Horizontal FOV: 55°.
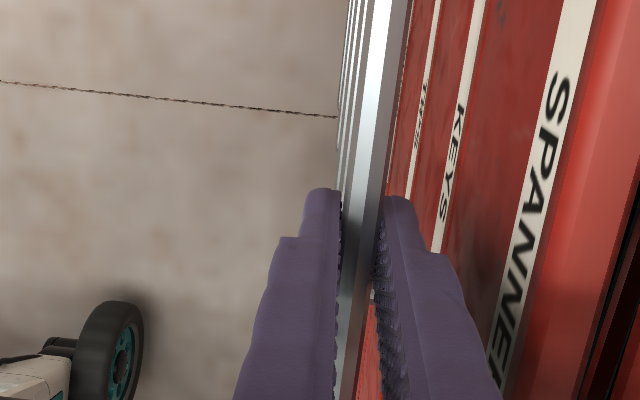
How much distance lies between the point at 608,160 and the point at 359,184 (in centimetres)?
7.3

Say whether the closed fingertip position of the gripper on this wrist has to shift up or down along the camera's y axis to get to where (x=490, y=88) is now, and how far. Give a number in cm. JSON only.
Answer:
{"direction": "up", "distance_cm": 4.3}

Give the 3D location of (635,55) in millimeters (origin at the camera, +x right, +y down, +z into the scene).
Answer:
(58, -27, 113)

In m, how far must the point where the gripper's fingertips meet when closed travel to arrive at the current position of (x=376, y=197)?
0.031

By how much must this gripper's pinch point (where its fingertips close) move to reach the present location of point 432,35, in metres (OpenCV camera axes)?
(0.047, -0.095, 0.114)

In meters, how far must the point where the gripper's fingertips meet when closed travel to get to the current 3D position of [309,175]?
0.783

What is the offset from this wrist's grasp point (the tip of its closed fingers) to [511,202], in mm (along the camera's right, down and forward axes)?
(37, -8, -50)

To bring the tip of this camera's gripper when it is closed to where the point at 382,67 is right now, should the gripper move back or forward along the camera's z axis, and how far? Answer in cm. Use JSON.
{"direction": "back", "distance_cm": 4.3}

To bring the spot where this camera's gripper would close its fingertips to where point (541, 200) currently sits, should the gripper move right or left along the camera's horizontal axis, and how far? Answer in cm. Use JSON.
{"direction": "right", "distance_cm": 3.6}

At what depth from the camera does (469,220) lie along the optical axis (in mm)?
199

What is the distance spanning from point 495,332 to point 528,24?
80 mm

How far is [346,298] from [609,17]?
0.357 feet

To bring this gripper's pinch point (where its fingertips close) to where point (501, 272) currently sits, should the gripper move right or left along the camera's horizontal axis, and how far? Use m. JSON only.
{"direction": "right", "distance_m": 0.035}

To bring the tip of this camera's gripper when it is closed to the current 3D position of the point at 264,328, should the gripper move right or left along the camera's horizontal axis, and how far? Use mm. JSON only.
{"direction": "left", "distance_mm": 23}

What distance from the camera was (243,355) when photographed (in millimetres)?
1104

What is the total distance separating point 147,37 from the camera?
3.038 ft

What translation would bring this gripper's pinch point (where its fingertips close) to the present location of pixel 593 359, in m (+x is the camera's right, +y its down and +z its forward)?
(0.090, 0.051, 0.021)

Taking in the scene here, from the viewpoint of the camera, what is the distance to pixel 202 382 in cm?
112.6

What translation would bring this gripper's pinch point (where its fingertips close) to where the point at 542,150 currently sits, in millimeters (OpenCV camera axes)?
(38, -20, -70)

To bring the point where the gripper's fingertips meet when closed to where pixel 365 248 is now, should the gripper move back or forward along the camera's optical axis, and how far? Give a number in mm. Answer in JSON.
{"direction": "back", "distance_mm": 25}
